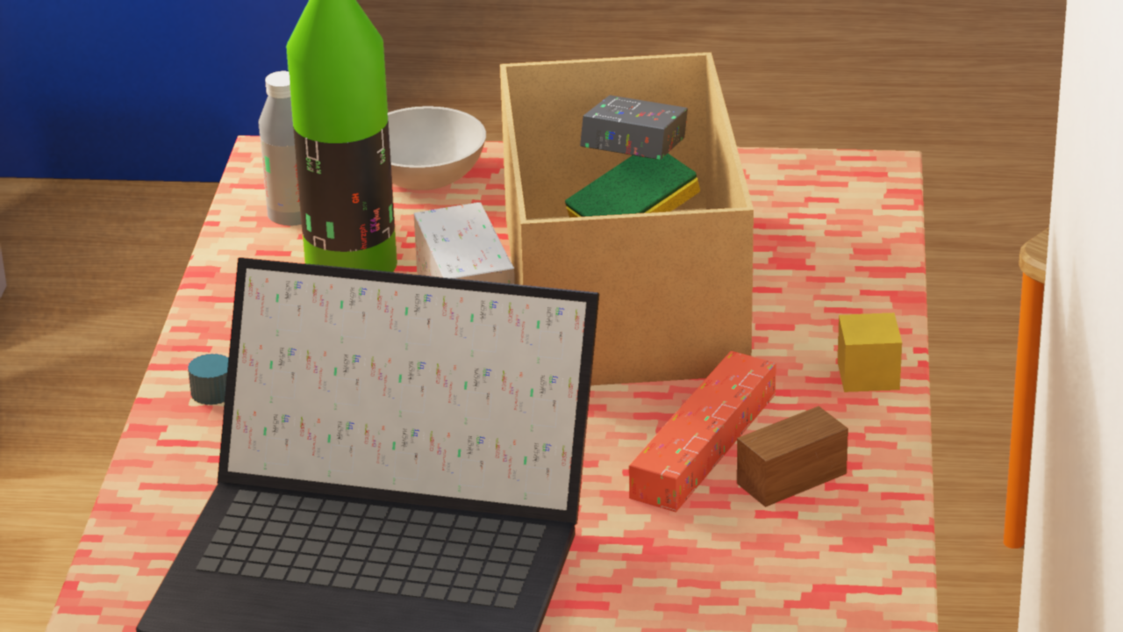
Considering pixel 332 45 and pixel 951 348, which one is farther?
pixel 951 348

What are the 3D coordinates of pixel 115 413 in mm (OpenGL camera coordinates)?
(-660, -145, -4187)

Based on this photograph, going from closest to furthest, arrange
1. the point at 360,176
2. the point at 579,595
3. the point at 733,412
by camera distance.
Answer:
the point at 579,595
the point at 733,412
the point at 360,176

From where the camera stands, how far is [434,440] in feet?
7.67

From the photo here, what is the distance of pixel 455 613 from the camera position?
2218 millimetres

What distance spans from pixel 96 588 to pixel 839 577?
59.7 centimetres

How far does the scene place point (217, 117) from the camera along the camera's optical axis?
4700mm

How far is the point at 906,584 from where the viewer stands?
2.25m

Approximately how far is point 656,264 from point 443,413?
0.24m

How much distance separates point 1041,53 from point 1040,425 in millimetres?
2265

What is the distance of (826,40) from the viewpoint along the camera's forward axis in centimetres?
516.6

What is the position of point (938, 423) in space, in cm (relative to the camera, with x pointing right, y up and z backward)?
(54.8, -15.6, -411.3)

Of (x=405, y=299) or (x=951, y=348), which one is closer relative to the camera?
(x=405, y=299)

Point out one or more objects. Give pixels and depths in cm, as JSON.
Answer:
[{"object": "bowl", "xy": [432, 146], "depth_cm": 286.6}, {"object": "sponge", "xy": [636, 189], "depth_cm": 258.2}]

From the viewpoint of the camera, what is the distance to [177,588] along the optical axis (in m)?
2.25

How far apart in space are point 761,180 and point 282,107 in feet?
1.58

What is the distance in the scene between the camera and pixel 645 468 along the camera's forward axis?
2.34 meters

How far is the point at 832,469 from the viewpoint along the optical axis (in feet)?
7.78
